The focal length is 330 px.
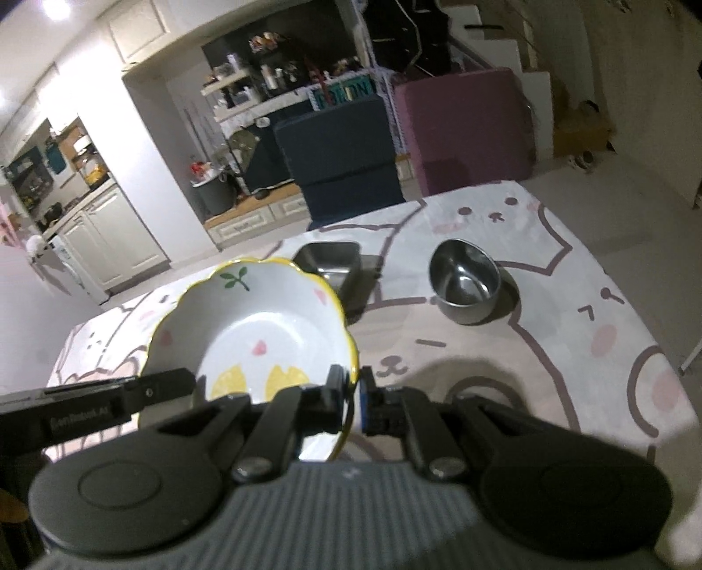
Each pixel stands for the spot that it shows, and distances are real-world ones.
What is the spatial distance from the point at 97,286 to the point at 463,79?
10.805ft

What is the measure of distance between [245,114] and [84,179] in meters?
1.431

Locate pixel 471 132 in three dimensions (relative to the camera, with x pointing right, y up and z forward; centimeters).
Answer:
(70.0, 97.2, 161.6)

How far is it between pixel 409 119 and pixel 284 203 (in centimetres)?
99.1

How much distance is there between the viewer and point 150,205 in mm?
1910

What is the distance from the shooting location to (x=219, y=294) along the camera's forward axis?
18.9 centimetres

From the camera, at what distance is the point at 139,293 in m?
2.271

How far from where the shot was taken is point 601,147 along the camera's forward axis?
1.838 meters

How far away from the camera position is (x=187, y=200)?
1945 mm

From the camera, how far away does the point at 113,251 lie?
6.963ft

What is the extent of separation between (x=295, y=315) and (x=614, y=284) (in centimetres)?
40.0

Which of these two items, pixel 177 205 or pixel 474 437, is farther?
pixel 177 205

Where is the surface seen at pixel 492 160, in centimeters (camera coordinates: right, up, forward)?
(88.0, 86.4, 174.9)

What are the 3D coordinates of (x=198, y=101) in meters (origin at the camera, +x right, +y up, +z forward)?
(-1.109, 1.440, 1.838)

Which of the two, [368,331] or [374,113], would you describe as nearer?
[368,331]

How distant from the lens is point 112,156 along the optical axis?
1582 millimetres

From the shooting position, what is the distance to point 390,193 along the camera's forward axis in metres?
1.181

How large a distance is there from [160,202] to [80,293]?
1112mm

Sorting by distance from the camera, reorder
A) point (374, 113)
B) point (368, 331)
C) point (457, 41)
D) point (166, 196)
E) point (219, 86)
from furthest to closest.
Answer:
point (166, 196), point (219, 86), point (457, 41), point (374, 113), point (368, 331)

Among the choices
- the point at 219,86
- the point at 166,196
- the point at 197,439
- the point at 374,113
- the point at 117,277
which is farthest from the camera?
the point at 117,277

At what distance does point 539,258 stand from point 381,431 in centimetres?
40.4

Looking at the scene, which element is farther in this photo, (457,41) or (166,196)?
(166,196)

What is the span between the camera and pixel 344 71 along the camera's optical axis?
1.662m
